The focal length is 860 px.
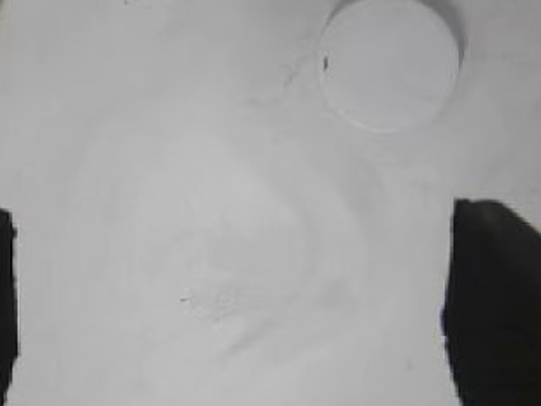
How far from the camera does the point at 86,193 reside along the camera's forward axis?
0.27 meters

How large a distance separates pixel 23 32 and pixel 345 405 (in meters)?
0.15

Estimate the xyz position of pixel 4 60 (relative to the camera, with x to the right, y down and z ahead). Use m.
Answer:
(-0.082, -0.044, 0.259)

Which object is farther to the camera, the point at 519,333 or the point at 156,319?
the point at 156,319

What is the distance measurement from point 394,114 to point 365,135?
0.042 feet

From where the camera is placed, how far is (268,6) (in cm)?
24.3

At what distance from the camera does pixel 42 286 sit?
27.7cm

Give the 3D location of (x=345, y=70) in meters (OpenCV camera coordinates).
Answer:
(0.021, -0.037, 0.240)

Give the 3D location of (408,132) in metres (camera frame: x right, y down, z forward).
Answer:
(0.040, -0.020, 0.247)

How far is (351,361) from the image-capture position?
268 mm

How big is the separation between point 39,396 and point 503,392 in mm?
212

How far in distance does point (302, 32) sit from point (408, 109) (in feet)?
0.12

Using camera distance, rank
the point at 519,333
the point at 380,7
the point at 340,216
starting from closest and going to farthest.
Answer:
the point at 519,333 → the point at 380,7 → the point at 340,216

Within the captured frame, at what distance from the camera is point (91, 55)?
0.836ft

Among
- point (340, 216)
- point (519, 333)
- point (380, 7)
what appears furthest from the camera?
point (340, 216)

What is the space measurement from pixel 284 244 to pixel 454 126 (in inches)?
2.40

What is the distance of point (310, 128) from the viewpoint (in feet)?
0.82

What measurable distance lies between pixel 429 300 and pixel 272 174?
59 millimetres

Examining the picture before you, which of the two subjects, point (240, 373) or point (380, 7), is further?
point (240, 373)

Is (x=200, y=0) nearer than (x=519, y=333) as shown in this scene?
No

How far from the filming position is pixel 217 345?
0.897 feet

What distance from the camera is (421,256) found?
0.842ft

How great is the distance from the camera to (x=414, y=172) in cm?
25.0
